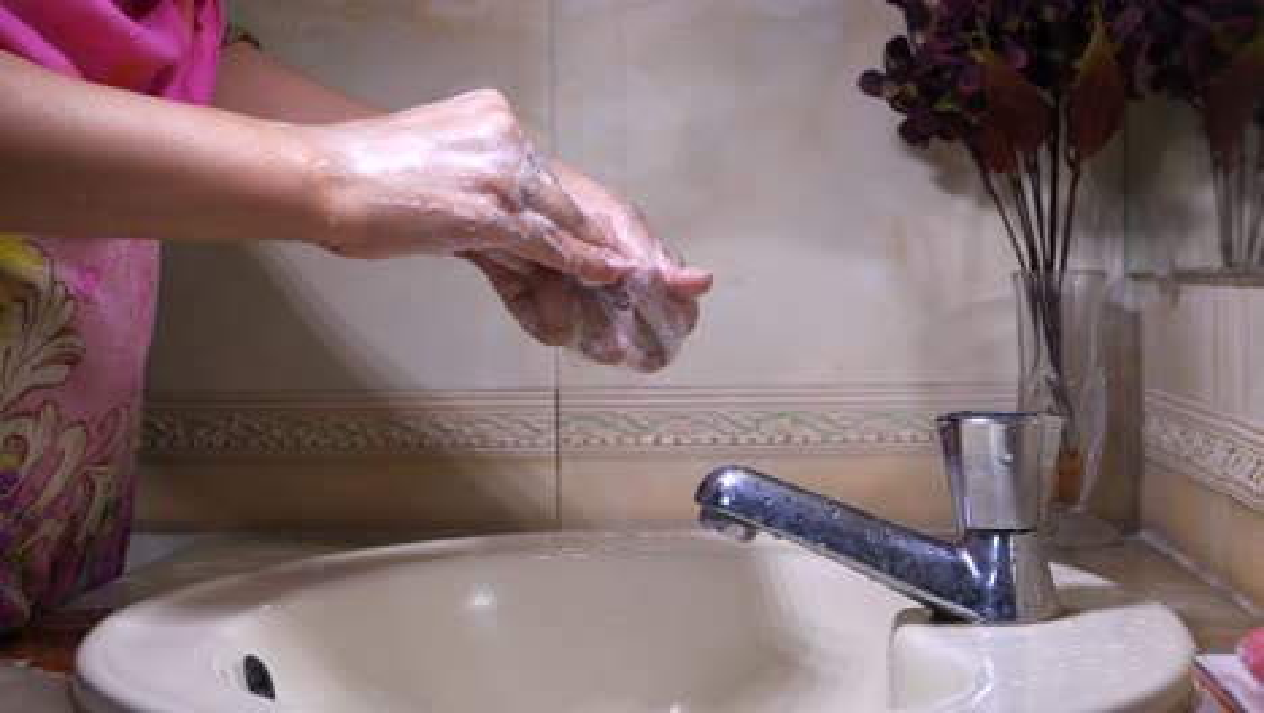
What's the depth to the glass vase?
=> approx. 133 cm
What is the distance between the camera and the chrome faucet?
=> approx. 108 cm
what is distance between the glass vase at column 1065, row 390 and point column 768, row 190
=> approx. 24 cm
